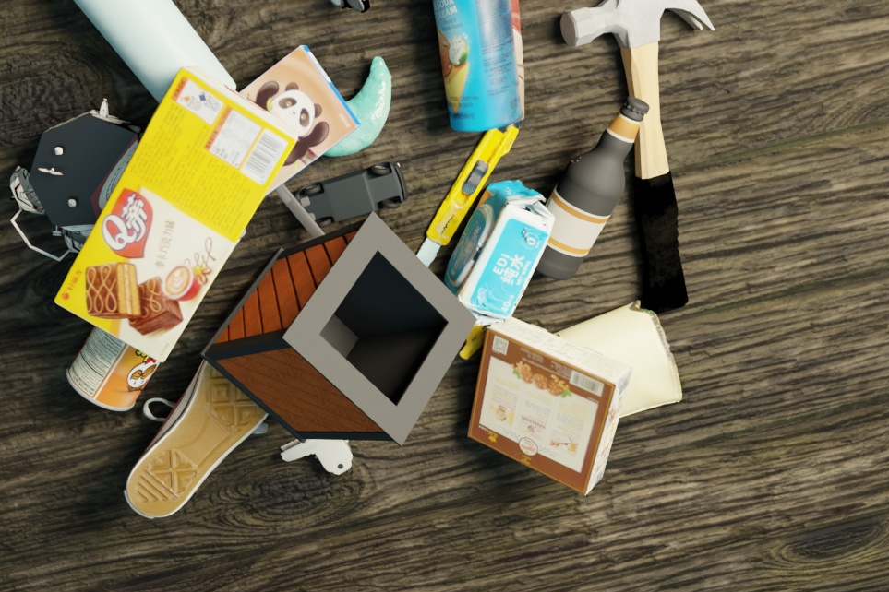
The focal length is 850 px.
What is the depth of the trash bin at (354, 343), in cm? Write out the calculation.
Endpoints: (406, 244), (266, 411)
True size ≈ 20.0 cm
Apparent size = √((406 - 266)² + (411 - 244)²) = 218 px
Distance from the camera = focal length × true size / apparent size = 850 × 20.0 / 218 = 78.0 cm
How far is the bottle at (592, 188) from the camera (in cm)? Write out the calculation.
Endpoints: (642, 100), (540, 274)
True size ≈ 19.4 cm
Apparent size = √((642 - 540)² + (274 - 100)²) = 202 px
Distance from the camera = focal length × true size / apparent size = 850 × 19.4 / 202 = 81.6 cm
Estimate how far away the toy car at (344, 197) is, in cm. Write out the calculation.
Endpoints: (302, 206), (403, 176)
True size ≈ 10.2 cm
Apparent size = √((403 - 302)² + (206 - 176)²) = 105 px
Distance from the camera = focal length × true size / apparent size = 850 × 10.2 / 105 = 82.6 cm
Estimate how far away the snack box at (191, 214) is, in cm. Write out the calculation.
Endpoints: (243, 96), (111, 333)
True size ≈ 23.3 cm
Apparent size = √((243 - 111)² + (333 - 96)²) = 271 px
Distance from the camera = focal length × true size / apparent size = 850 × 23.3 / 271 = 73.1 cm
